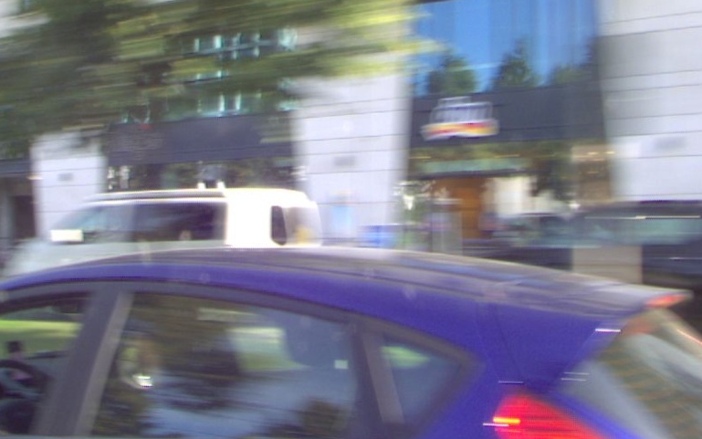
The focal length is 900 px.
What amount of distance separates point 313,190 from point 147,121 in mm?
14052

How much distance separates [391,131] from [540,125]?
12.5 ft

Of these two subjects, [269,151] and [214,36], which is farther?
[269,151]

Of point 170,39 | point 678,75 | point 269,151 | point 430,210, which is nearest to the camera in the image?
point 170,39

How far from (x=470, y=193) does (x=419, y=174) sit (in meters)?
5.30

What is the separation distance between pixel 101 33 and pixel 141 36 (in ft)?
2.52

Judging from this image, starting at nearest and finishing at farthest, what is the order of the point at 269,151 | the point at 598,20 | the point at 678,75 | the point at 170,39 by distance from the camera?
the point at 598,20 < the point at 170,39 < the point at 678,75 < the point at 269,151

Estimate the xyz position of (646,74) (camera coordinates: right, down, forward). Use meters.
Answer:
(6.48, -3.09, 20.58)

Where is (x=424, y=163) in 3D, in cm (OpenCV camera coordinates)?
(186, -139, 2372)

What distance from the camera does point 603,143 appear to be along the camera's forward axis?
8774 mm

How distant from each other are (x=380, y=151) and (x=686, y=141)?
7330 mm

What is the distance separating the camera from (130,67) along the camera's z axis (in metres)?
11.3

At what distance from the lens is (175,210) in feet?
42.1

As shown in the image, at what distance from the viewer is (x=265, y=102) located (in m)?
10.5

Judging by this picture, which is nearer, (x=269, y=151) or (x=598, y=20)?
(x=598, y=20)

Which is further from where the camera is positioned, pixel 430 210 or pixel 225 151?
pixel 225 151

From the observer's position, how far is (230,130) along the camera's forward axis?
2596cm

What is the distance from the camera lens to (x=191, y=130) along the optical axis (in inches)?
1049

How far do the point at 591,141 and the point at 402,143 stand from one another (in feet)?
47.5

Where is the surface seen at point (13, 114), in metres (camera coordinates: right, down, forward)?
(-4.44, -1.32, 11.43)

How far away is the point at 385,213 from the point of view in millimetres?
23510

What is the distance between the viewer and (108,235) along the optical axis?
13019 millimetres

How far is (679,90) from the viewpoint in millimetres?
20256
